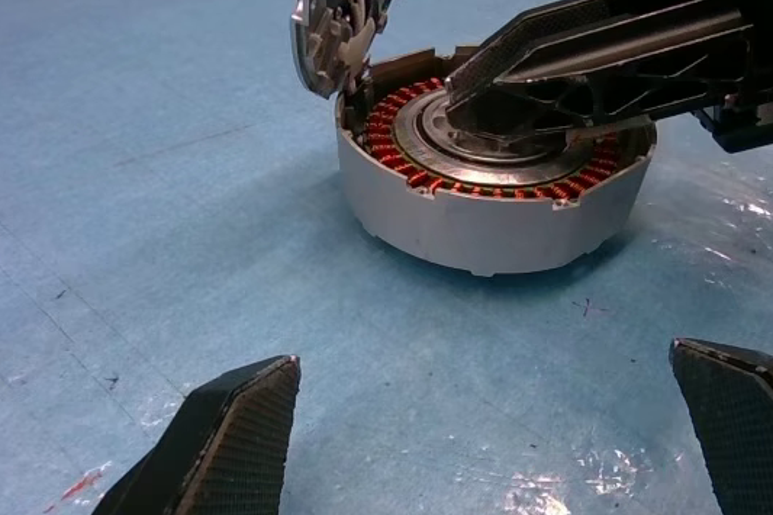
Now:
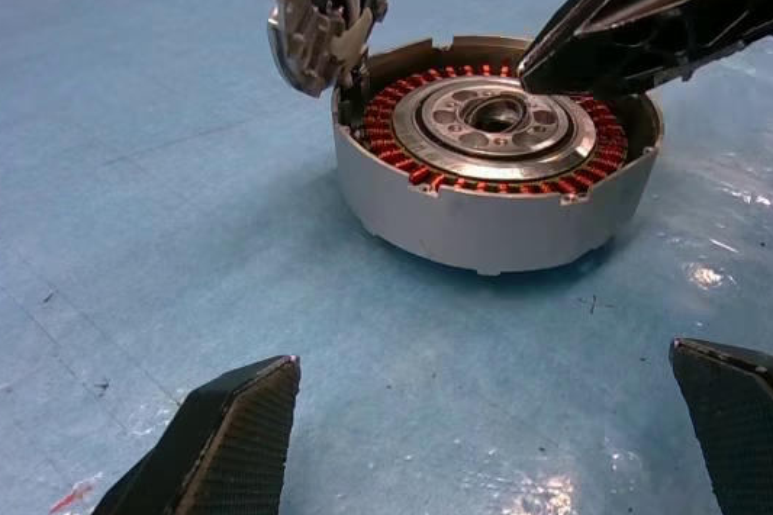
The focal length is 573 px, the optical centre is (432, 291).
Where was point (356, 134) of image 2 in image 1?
[358, 138]
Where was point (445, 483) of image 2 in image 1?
[440, 477]
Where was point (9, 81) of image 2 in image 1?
[23, 84]
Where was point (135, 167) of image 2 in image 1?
[145, 169]
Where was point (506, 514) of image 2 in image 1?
[498, 506]
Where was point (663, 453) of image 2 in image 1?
[650, 451]
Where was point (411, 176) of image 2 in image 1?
[409, 179]
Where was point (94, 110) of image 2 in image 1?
[106, 113]
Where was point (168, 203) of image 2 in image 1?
[177, 204]
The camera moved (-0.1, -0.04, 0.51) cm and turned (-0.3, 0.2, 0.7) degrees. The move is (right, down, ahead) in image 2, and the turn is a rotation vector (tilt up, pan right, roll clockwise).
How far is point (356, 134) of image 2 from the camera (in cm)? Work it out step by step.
Same point in image 1: (358, 138)
Lens distortion: small
With the camera's turn undone = (358, 138) rotated by (0.3, -0.2, -0.7) degrees = (354, 136)
Disparity in x = 354 − 356 = -2 px, too small to triangulate
Depth by eye ≈ 16.0 cm
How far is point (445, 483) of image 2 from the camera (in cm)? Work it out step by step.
Same point in image 1: (440, 477)
Lens distortion: small
With the camera's turn undone = (440, 477) rotated by (0.3, -0.2, -0.7) degrees = (440, 474)
Disparity in y = 474 − 483 = -9 px, too small to triangulate
Depth by eye ≈ 11.3 cm
